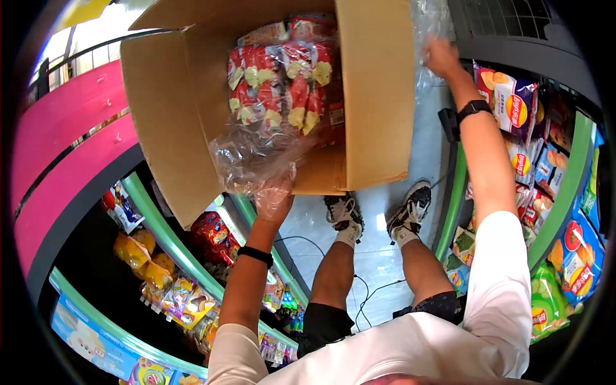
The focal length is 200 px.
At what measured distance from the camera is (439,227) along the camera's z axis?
80.1 centimetres

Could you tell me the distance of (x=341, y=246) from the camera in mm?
644

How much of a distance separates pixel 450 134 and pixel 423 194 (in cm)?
42.6

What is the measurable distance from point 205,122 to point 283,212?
0.934ft

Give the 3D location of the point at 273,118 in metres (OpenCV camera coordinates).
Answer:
(-0.095, -0.177, 0.461)

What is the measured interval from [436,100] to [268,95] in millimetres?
515

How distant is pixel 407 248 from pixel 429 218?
29.0 cm

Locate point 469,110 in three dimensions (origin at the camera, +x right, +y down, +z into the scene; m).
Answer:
(0.273, -0.138, 0.238)

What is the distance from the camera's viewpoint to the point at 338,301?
1.399 feet

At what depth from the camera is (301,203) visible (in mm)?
1780

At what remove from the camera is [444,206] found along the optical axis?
0.730 metres

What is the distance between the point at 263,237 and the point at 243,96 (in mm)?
359

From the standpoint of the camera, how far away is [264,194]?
39.1 centimetres

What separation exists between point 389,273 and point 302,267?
0.543 m

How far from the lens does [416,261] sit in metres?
0.479

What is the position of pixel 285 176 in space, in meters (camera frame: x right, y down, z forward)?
(-0.061, -0.030, 0.456)

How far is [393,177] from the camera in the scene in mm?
435

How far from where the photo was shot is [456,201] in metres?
0.557
